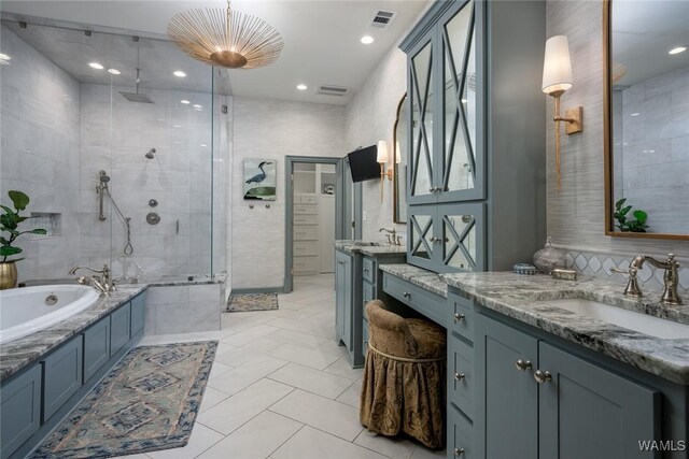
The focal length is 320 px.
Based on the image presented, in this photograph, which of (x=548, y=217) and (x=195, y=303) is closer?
(x=548, y=217)

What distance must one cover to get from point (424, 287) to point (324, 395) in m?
1.16

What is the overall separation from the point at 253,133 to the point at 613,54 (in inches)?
192

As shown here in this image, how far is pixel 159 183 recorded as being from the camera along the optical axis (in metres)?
4.37

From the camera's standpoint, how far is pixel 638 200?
1.26 m

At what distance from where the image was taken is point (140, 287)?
333 cm

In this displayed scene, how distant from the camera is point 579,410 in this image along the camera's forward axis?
0.79m

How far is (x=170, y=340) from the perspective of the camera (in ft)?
11.0

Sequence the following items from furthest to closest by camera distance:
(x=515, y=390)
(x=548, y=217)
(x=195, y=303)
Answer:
(x=195, y=303), (x=548, y=217), (x=515, y=390)

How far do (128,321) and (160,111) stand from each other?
2831 mm

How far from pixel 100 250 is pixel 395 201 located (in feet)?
13.0

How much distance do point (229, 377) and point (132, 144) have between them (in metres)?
3.49

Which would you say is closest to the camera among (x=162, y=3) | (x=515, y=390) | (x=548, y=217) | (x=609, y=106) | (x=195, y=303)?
(x=515, y=390)

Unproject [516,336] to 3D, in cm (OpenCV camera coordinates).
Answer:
(54, 34, 102)

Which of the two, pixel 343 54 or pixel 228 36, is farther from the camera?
pixel 343 54

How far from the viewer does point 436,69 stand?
2072 millimetres

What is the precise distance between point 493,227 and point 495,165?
0.31 m

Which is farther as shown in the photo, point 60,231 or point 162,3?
point 60,231

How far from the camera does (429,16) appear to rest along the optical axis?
210cm

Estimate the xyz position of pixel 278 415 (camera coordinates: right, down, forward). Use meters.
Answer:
(-0.42, 1.19, 2.05)

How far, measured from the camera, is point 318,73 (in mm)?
4422

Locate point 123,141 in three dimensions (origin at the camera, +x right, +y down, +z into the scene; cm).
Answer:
(-295, -118, 429)

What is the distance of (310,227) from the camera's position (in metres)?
7.45
